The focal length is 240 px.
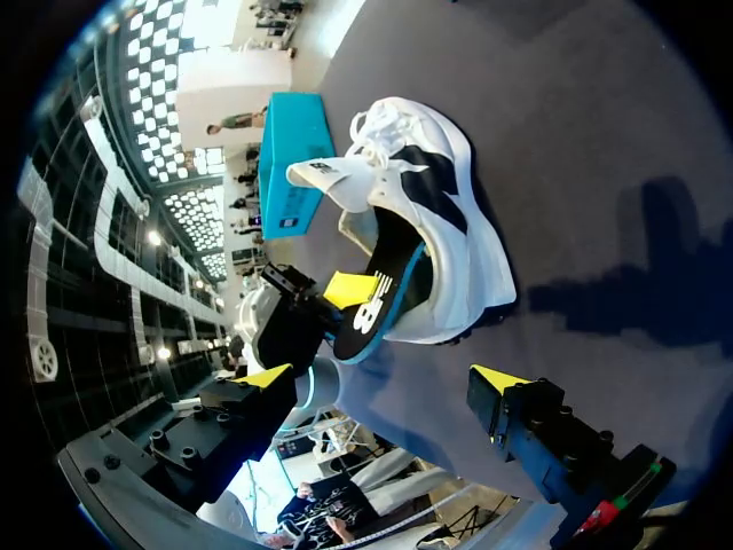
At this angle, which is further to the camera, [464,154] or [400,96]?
[400,96]

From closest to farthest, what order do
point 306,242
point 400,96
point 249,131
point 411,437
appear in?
point 400,96 < point 411,437 < point 306,242 < point 249,131

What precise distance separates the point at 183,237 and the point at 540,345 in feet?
26.59

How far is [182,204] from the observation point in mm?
4806

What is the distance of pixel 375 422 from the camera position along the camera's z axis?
1.798 feet

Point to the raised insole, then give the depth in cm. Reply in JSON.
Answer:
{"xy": [372, 309], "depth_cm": 16.7}

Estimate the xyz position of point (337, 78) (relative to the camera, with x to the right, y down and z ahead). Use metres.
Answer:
(-0.108, -0.486, 0.417)

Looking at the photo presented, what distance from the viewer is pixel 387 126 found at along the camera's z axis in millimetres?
207

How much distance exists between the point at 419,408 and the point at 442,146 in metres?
0.38

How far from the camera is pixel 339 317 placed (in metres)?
0.24

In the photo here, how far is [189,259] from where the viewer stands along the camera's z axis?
5771 millimetres

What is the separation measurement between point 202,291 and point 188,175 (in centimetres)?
359.9

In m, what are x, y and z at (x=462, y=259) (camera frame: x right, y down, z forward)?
(0.060, -0.017, 0.175)

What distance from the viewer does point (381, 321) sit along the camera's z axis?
0.15 metres

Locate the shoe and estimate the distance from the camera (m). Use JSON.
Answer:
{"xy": [454, 219], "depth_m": 0.182}

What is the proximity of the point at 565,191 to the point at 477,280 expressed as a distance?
107mm

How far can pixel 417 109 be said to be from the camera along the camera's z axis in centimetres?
20.7

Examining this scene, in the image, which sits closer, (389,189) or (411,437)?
(389,189)

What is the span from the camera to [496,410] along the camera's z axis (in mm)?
74
